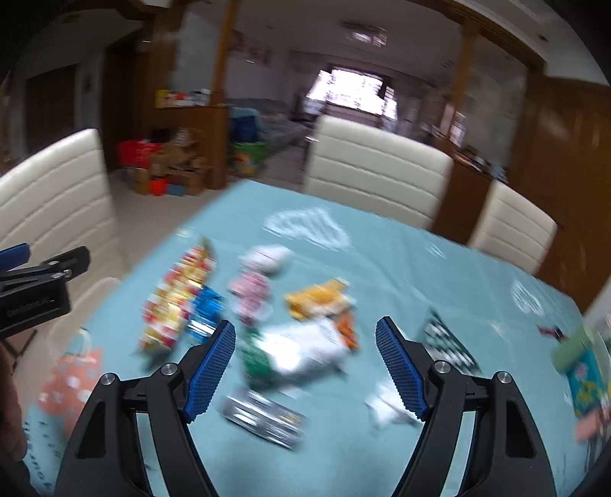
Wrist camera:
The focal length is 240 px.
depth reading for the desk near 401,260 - 17.0 inches.
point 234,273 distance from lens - 13.1 inches.
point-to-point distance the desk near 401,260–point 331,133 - 15.8 inches.
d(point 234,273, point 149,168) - 91.0 inches.
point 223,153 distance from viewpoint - 81.9 inches.
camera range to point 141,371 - 7.5 inches.
